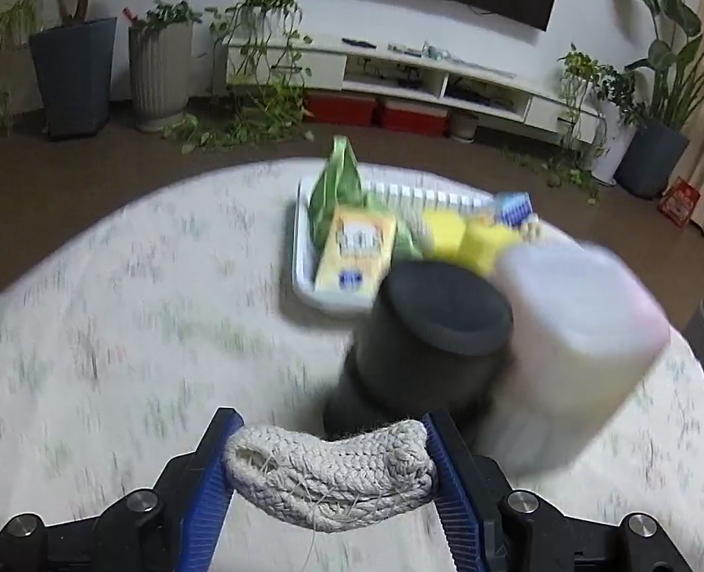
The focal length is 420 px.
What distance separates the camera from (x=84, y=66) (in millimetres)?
1339

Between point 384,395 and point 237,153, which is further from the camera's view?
point 237,153

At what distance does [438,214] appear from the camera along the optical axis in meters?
0.427

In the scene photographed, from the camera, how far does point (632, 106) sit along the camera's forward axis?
1.966 m

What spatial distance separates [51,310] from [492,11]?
234.2 cm

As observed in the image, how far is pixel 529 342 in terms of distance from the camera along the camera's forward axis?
0.195m

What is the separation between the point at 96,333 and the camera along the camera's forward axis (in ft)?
0.893

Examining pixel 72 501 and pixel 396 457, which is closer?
pixel 396 457

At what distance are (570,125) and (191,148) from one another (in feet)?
6.332

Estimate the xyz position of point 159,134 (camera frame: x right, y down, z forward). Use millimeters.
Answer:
(-840, -683, 1652)

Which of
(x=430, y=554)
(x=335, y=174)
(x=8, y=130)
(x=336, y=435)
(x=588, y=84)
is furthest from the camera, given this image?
(x=588, y=84)

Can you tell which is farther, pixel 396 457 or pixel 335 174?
pixel 335 174

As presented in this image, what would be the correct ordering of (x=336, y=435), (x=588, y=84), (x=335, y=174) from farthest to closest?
(x=588, y=84)
(x=335, y=174)
(x=336, y=435)

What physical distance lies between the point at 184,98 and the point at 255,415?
1.814 metres

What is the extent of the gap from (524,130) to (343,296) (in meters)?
2.366

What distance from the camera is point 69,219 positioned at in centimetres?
113.1

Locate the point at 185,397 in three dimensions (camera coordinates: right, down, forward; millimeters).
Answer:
(-106, 71, 251)

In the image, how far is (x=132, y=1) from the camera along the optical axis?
140.0 cm

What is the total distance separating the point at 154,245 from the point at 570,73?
7.858 feet

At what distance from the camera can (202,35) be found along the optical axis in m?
1.584

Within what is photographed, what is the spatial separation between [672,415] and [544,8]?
2.352m

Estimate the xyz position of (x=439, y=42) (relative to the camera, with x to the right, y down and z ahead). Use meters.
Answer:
(0.470, -1.287, 1.940)

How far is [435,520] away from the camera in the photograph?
0.219 meters
